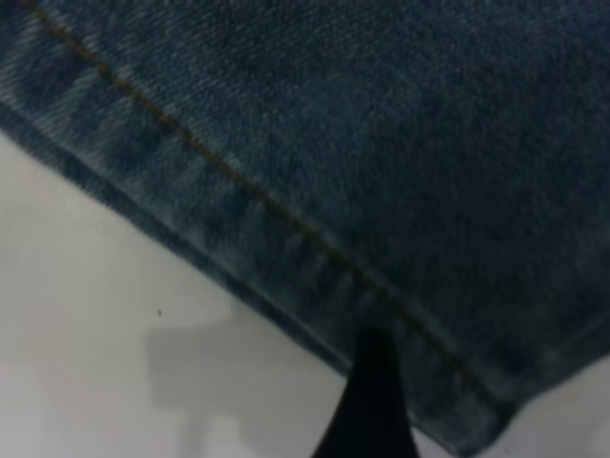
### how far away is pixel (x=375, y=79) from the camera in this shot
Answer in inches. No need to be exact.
About 4 in.

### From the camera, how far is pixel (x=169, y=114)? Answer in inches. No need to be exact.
About 4 in.

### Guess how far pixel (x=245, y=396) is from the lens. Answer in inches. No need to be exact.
About 5 in.

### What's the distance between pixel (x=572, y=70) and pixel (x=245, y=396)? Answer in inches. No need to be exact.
About 4 in.

